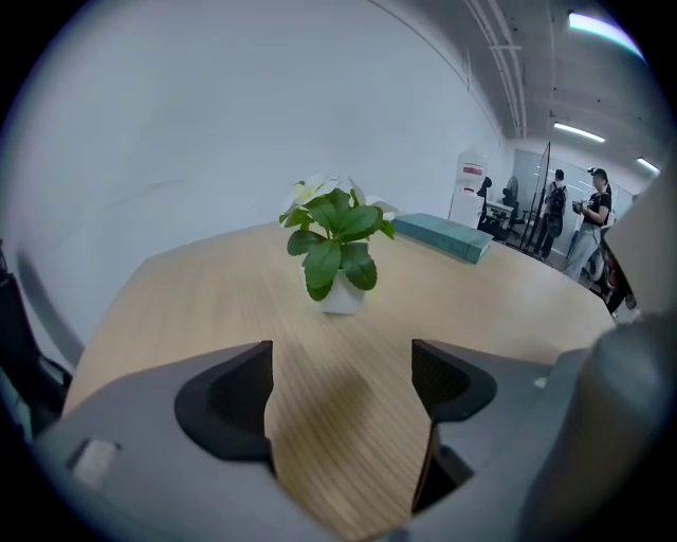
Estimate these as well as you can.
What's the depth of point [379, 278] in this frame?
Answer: 24.2 centimetres.
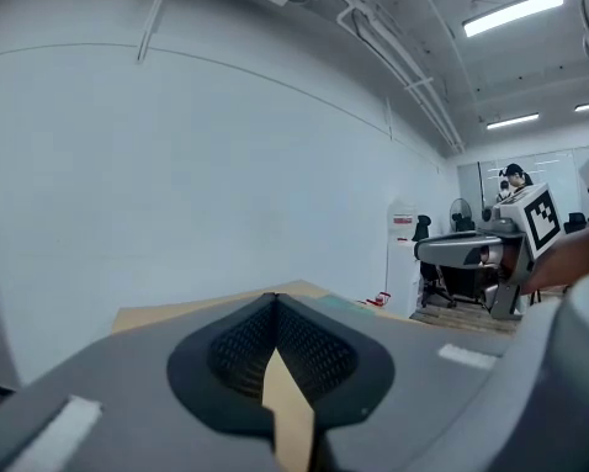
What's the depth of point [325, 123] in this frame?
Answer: 132.0 centimetres.
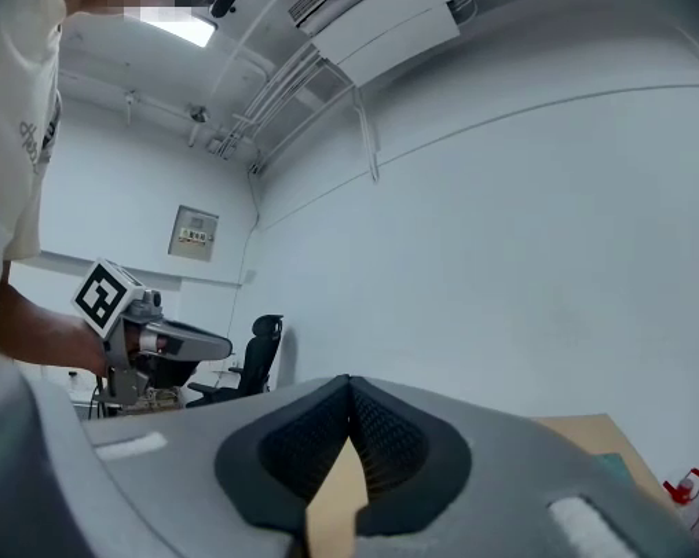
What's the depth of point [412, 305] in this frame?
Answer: 96.9 centimetres.
